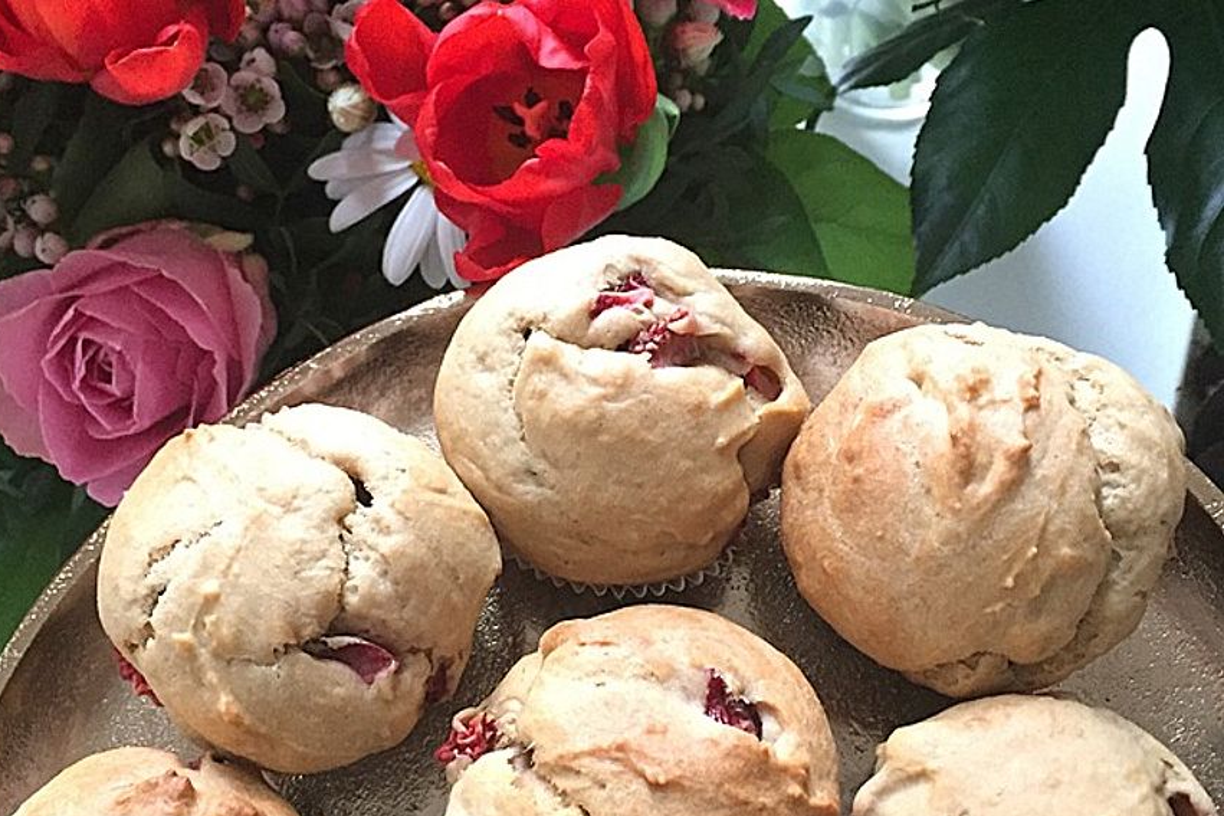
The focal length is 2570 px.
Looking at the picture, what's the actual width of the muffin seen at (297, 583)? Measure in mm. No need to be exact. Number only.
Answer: 72
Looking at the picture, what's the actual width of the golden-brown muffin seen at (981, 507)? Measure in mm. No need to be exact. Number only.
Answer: 72
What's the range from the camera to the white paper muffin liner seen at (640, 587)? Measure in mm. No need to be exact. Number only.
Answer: 499
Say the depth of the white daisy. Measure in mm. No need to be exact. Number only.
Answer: 497
